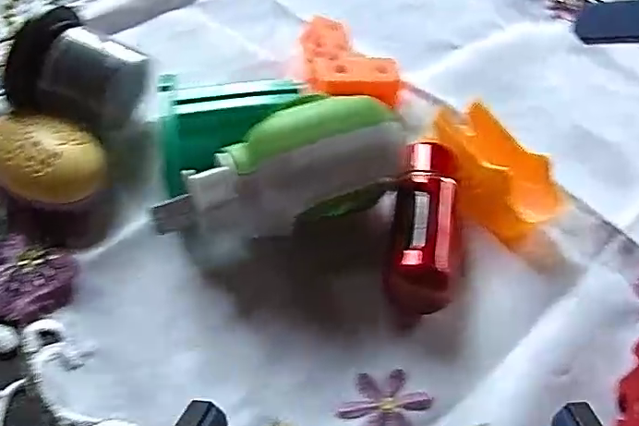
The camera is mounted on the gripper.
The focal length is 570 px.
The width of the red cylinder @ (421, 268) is 2.5 cm.
